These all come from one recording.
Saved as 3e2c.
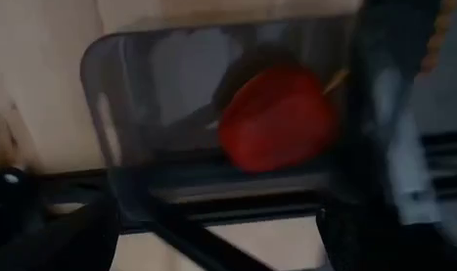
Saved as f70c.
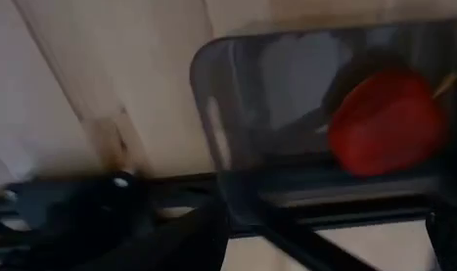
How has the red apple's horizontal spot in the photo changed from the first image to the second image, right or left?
Right
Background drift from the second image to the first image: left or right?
Left
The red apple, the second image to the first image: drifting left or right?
Left
